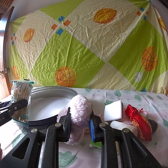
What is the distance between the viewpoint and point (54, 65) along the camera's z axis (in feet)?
1.544

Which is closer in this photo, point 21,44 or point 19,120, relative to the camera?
point 19,120

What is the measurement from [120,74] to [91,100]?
9.43 inches

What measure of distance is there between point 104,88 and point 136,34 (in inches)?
15.85

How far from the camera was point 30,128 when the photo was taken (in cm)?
13.2

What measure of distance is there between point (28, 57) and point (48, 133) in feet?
2.105

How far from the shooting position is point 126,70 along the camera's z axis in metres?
0.422

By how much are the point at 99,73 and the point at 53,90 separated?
0.900 feet

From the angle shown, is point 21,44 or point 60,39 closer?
point 60,39

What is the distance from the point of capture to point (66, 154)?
11.9cm

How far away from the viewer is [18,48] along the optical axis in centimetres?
48.0

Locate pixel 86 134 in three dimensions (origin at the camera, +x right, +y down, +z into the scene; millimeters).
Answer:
(8, 133, 181)

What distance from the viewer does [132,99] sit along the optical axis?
345 mm

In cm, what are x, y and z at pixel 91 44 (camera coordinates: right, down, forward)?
(4.4, -21.1, 39.3)

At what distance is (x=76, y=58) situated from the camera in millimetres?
432

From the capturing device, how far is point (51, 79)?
514 mm

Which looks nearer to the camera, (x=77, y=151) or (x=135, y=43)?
(x=77, y=151)

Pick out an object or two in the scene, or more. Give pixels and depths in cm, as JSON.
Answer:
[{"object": "fluffy pink puff", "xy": [78, 110], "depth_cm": 9.5}, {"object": "pack", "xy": [22, 97], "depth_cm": 14.1}, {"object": "red satin pouch", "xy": [139, 122], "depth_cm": 12.6}, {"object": "cloud-print sheet", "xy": [143, 97], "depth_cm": 34.6}, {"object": "patterned sheet", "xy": [91, 52], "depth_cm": 40.7}, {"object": "white sponge block", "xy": [114, 111], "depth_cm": 20.2}]
